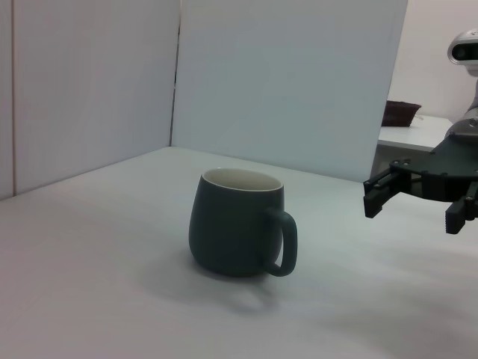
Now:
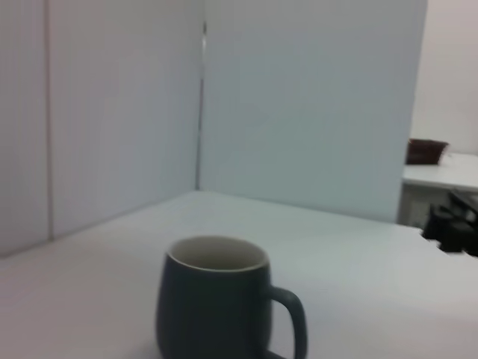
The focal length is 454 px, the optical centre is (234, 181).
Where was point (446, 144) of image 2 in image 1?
[418, 107]
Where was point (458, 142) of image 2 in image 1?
[430, 105]
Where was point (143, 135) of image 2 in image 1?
[114, 87]
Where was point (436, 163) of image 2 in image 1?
[408, 125]
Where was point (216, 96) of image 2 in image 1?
[192, 48]
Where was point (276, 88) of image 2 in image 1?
[255, 42]
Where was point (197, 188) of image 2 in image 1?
[170, 144]
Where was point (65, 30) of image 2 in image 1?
out of view
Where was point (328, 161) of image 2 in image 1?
[306, 121]
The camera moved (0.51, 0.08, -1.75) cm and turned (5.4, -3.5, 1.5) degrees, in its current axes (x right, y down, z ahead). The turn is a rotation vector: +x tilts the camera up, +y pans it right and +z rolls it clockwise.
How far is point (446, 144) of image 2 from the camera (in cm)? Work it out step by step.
Match in image 1: (418, 107)
Lens distortion: small
With the camera's turn undone = (418, 107) rotated by (-5.4, 3.5, -1.5) degrees = (447, 144)
Disparity in x = 447 - 446 = 1 px, too small to triangulate
Depth: about 197.1 cm
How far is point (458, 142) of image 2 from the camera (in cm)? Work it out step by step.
Match in image 1: (430, 105)
Lens distortion: small
With the camera's turn undone = (430, 105) rotated by (-5.4, 3.5, -1.5) degrees = (460, 141)
Disparity in x = 460 - 458 = 2 px, too small to triangulate
Depth: about 239.4 cm
